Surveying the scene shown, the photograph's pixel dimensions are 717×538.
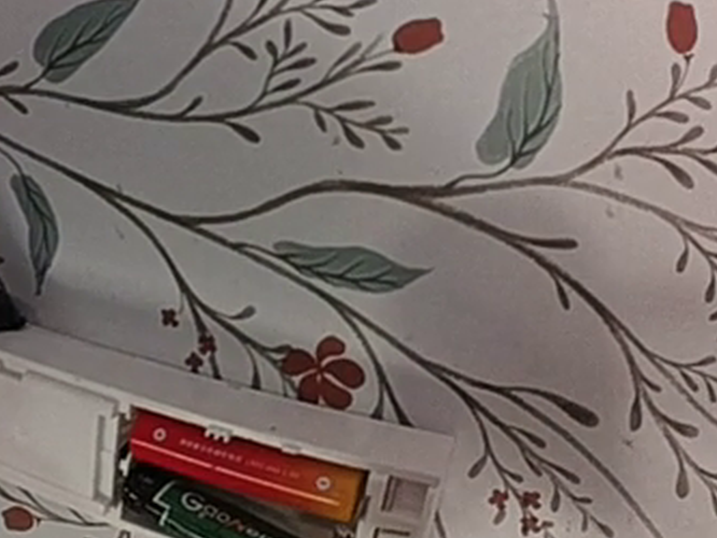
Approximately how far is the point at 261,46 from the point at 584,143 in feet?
0.209

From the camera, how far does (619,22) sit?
0.403 ft

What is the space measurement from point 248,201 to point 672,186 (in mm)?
80

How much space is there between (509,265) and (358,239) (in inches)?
1.12

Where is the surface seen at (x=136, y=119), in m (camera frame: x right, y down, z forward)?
(-0.046, -0.031, 0.145)

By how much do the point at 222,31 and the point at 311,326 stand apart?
61mm

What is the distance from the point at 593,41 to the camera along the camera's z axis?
0.408ft

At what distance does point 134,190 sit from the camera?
0.146 m

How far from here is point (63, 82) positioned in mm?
147

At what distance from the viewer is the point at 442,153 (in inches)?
5.22

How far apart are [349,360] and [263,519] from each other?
1.37 inches

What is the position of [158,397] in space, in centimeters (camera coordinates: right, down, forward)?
(-3.6, 2.4, 12.9)

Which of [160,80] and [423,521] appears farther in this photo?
[160,80]

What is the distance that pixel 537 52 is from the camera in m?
0.127

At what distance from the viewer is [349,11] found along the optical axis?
13.3 centimetres

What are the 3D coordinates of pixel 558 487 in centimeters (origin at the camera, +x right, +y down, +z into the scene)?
(3.9, 4.2, 13.5)

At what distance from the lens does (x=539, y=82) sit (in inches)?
5.01

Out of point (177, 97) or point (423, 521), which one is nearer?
point (423, 521)

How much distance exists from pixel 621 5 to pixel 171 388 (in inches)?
4.31

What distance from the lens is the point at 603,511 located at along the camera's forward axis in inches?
5.26
